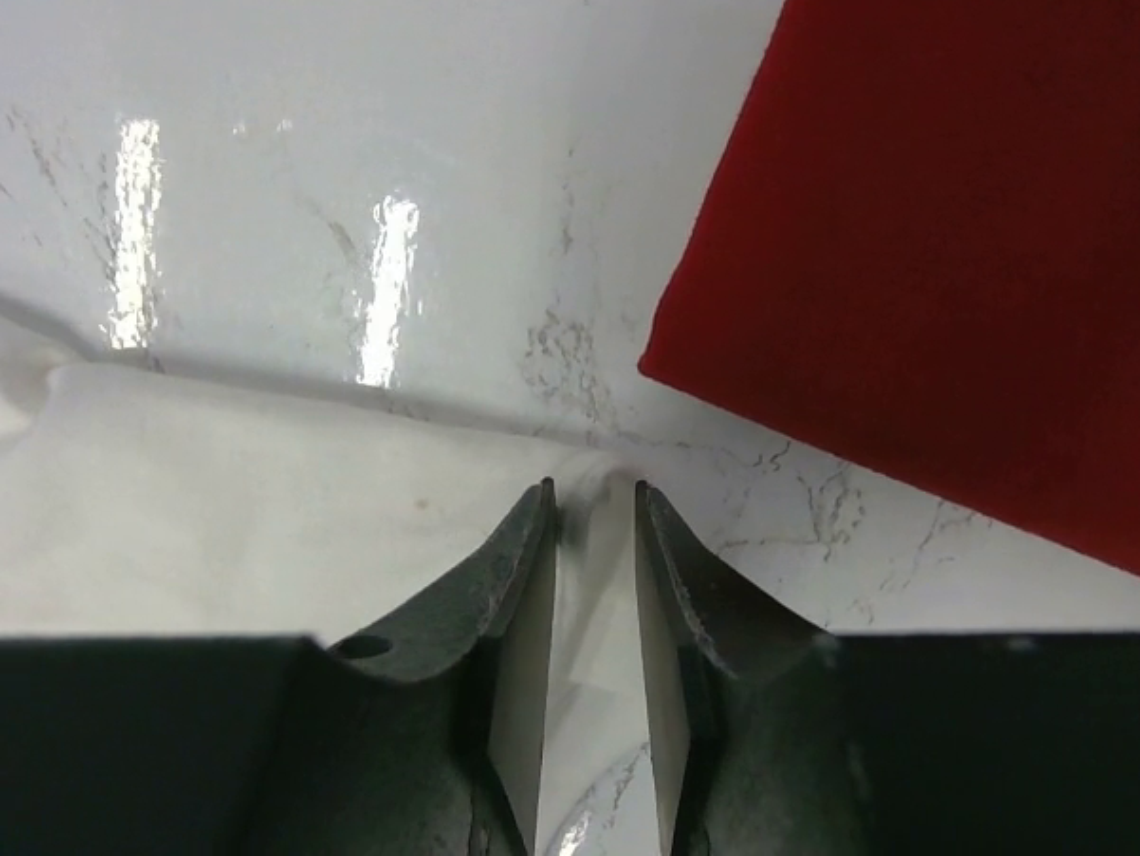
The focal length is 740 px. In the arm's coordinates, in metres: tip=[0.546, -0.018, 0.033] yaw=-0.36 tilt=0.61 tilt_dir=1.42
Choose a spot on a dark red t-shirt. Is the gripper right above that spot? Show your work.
Dark red t-shirt: pixel (987, 230)
Going straight down, the gripper lands at: (605, 475)
Error right in the image ≈ 0.064 m
Error up in the image ≈ 0.054 m
Image right, in the arm's axes = (cos(yaw), sin(yaw)) = (cos(-0.36), sin(-0.36)) = (0.936, -0.352)
Image up, in the arm's axes = (-sin(yaw), cos(yaw)) = (0.352, 0.936)
Move = error right · image right + error up · image up = 0.064 · (0.936, -0.352) + 0.054 · (0.352, 0.936) = (0.079, 0.028) m
New position = tip + move = (0.546, -0.018) + (0.079, 0.028) = (0.625, 0.010) m
Length of the move = √(0.079² + 0.028²) = 0.084 m
Lined up (within 0.02 m)? 0.084 ≥ 0.02, so no
